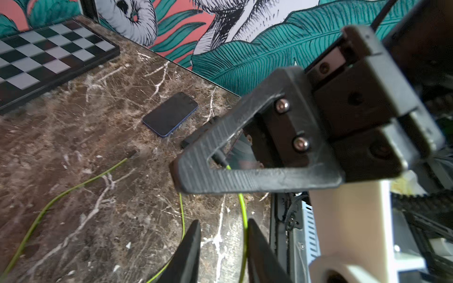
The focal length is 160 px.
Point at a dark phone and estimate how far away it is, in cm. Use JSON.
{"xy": [162, 120], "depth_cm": 39.6}
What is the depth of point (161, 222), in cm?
28.9
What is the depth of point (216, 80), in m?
0.62
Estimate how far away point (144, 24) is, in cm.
55.0
